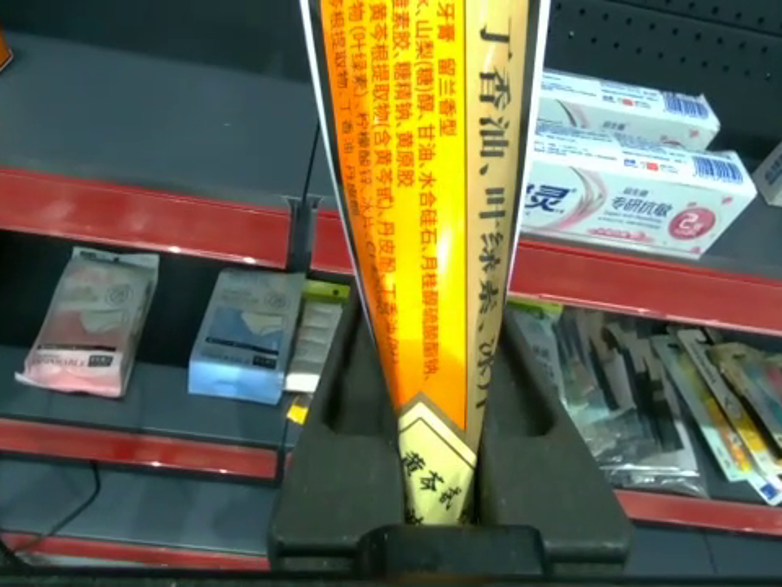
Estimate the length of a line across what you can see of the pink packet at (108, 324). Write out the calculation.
Physical span ≈ 11.7 cm
Edges: (52, 308), (139, 333)
Apparent span = sqrt((139 - 52)^2 + (333 - 308)^2) = 91 px
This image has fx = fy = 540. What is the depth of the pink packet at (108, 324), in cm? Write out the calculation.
Depth = focal length * physical span / apparent span = 540 * 11.7 / 91 = 69.4 cm
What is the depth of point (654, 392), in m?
0.764
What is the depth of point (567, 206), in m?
0.338
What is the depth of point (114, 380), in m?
0.672
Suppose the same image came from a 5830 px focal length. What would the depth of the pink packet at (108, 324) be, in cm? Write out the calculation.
Depth = focal length * physical span / apparent span = 5830 * 11.7 / 91 = 749.6 cm
